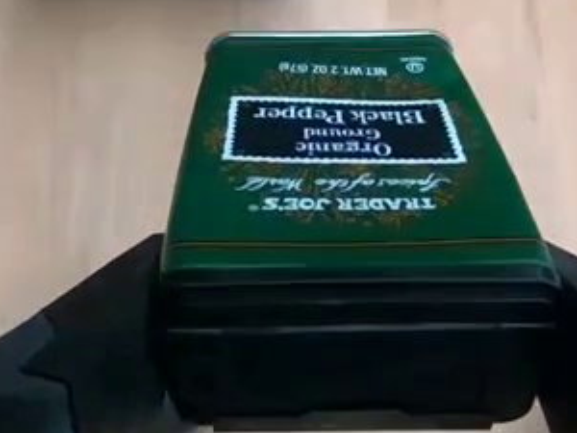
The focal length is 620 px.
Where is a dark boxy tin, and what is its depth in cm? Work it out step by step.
Position in the image: (360, 285)
Endpoints: (168, 229), (535, 229)
Size in pixels = 535 − 168 = 367 px
Actual size ≈ 5.3 cm
Depth = focal length × actual size ÷ size in pixels = 620 × 5.3 ÷ 367 = 9.0 cm
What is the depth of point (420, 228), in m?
0.090
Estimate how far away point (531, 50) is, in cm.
37.1
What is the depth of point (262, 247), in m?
0.088
